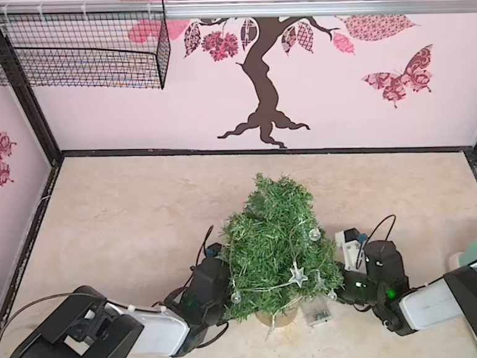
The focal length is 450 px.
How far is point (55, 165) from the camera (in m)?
1.259
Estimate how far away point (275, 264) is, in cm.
69.9
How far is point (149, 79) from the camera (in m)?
0.890
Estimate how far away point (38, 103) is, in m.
1.140
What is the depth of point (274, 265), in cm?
69.8
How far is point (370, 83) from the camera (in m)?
1.149
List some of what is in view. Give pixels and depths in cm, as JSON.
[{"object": "black wire basket", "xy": [132, 51], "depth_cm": 82.9}]
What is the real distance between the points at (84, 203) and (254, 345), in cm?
57.0
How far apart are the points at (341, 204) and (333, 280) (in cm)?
40.7
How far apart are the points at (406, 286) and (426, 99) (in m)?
0.588
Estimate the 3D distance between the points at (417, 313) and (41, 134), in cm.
100.4
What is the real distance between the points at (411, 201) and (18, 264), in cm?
97.5
